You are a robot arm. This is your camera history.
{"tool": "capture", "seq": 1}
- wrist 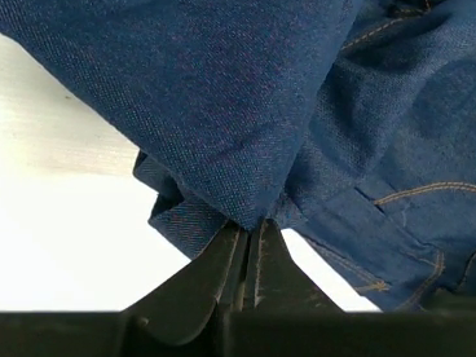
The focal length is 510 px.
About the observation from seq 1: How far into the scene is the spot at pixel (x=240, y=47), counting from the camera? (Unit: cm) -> 18.9 cm.
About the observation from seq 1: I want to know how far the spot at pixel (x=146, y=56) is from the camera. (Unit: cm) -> 19.3 cm.
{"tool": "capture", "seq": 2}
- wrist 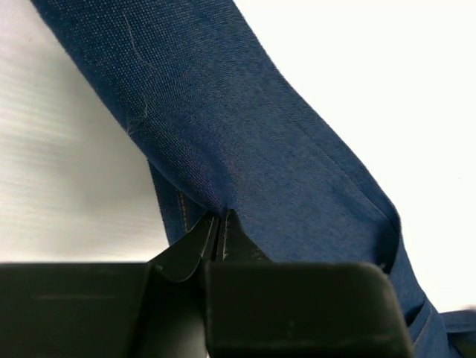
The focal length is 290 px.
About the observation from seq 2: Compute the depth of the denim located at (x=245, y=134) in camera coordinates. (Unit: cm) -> 15.3 cm.
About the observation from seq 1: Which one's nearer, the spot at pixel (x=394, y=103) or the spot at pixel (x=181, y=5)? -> The spot at pixel (x=181, y=5).
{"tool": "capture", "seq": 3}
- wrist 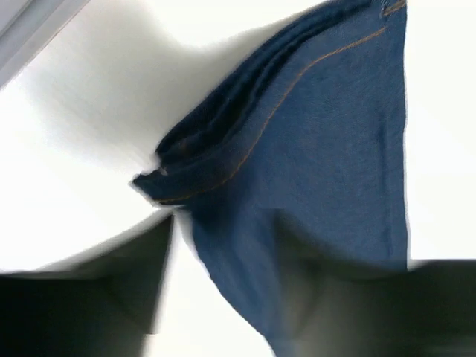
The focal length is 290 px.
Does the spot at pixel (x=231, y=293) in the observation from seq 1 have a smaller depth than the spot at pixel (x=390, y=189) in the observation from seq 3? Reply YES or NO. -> YES.
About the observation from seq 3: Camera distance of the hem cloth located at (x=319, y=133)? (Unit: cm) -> 18.7 cm.
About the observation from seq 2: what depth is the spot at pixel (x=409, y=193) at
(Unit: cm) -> 22.8 cm.
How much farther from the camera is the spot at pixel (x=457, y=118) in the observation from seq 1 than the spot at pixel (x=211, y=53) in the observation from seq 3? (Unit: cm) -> 19.0 cm.
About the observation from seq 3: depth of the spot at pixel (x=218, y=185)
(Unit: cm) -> 18.7 cm.
